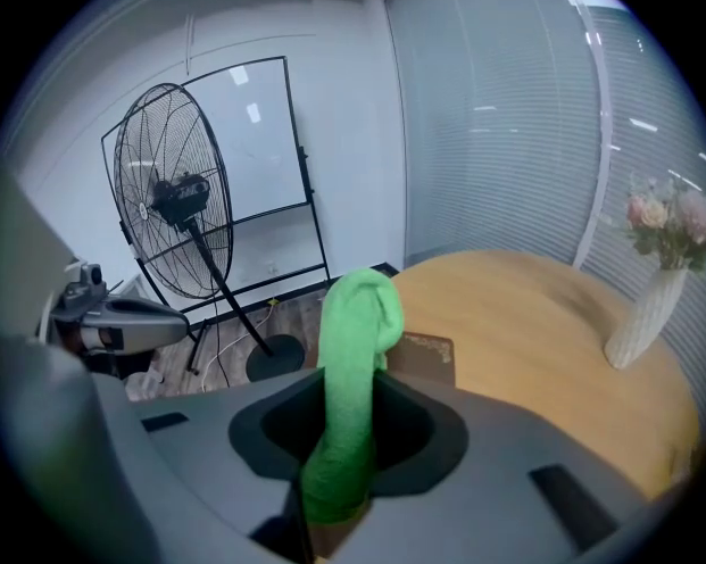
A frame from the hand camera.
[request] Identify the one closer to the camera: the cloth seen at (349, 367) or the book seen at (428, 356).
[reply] The cloth.
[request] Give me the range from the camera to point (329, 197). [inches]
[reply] 50.3 inches.
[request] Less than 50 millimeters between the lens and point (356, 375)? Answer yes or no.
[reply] No.
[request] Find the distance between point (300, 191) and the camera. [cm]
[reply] 92.5 centimeters.
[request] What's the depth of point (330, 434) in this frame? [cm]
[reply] 9.0 centimeters.
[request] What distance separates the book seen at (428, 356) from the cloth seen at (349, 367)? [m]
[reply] 0.113 meters.
